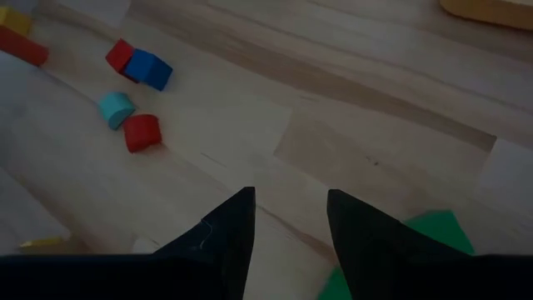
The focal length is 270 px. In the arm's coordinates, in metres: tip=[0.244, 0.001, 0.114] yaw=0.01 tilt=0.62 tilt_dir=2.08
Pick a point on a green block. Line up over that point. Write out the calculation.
Green block: at (435, 224)
Spot straight below the gripper: (330, 198)
Gap right in the image ≈ 0.072 m
Gap up in the image ≈ -0.018 m
Image right, in the arm's axes = (cos(yaw), sin(yaw)) = (cos(0.01), sin(0.01)) = (1.000, 0.010)
Image up, in the arm's axes = (-sin(yaw), cos(yaw)) = (-0.010, 1.000)
Move = gap right · image right + gap up · image up = 0.072 · (1.000, 0.010) + (-0.018) · (-0.010, 1.000) = (0.072, -0.017) m
Goal = tip + move = (0.244, 0.001) + (0.072, -0.017) = (0.316, -0.016) m
Length of the move = √(0.072² + (-0.017)²) = 0.074 m
Lined up to begin with (within 0.02 m)? 0.074 ≥ 0.02, so no
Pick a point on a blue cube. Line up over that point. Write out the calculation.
Blue cube: at (148, 70)
Spot straight below the gripper: (330, 198)
Gap right in the image ≈ -0.176 m
Gap up in the image ≈ 0.130 m
Image right, in the arm's axes = (cos(yaw), sin(yaw)) = (cos(0.01), sin(0.01)) = (1.000, 0.010)
Image up, in the arm's axes = (-sin(yaw), cos(yaw)) = (-0.010, 1.000)
Move = gap right · image right + gap up · image up = -0.176 · (1.000, 0.010) + 0.130 · (-0.010, 1.000) = (-0.177, 0.128) m
Goal = tip + move = (0.244, 0.001) + (-0.177, 0.128) = (0.067, 0.129) m
Length of the move = √((-0.177)² + 0.128²) = 0.218 m
Lined up to begin with (within 0.02 m)? 0.218 ≥ 0.02, so no
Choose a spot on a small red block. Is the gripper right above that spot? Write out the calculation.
Small red block: at (141, 124)
Spot straight below the gripper: (330, 198)
Gap right in the image ≈ -0.188 m
Gap up in the image ≈ 0.076 m
Image right, in the arm's axes = (cos(yaw), sin(yaw)) = (cos(0.01), sin(0.01)) = (1.000, 0.010)
Image up, in the arm's axes = (-sin(yaw), cos(yaw)) = (-0.010, 1.000)
Move = gap right · image right + gap up · image up = -0.188 · (1.000, 0.010) + 0.076 · (-0.010, 1.000) = (-0.189, 0.074) m
Goal = tip + move = (0.244, 0.001) + (-0.189, 0.074) = (0.055, 0.075) m
Length of the move = √((-0.189)² + 0.074²) = 0.203 m
Lined up (within 0.02 m)? 0.203 ≥ 0.02, so no
